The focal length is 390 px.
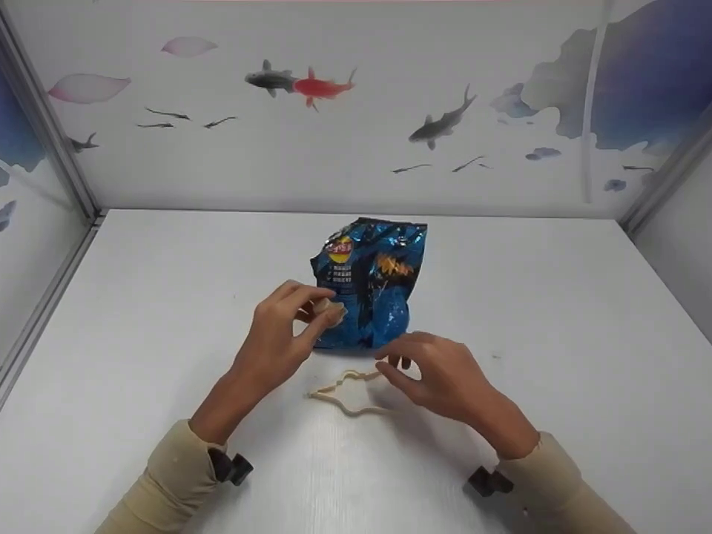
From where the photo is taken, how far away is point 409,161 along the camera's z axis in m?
0.810

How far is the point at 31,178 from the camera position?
0.650 metres

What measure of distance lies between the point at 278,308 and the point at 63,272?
0.604m

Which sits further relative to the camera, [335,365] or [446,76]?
[446,76]

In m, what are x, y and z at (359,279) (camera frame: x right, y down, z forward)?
(0.005, 0.018, 0.588)

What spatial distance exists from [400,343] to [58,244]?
2.305ft

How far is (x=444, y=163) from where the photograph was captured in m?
0.824

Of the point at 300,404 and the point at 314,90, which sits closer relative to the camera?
the point at 300,404

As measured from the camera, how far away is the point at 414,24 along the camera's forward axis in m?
0.637

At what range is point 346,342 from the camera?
599 mm

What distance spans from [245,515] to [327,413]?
0.161 meters

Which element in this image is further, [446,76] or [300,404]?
[446,76]

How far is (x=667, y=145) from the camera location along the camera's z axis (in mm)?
833

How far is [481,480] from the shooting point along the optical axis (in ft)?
1.613

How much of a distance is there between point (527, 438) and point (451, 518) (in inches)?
5.73

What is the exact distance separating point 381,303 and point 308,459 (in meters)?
0.239

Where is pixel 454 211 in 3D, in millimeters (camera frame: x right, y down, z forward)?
(218, -125, 913)

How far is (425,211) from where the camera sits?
0.909 meters

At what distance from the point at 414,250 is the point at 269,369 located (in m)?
0.281

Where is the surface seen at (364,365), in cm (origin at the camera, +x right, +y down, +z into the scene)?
(1.2, 14.9, 59.9)

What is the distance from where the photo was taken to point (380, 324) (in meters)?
0.606
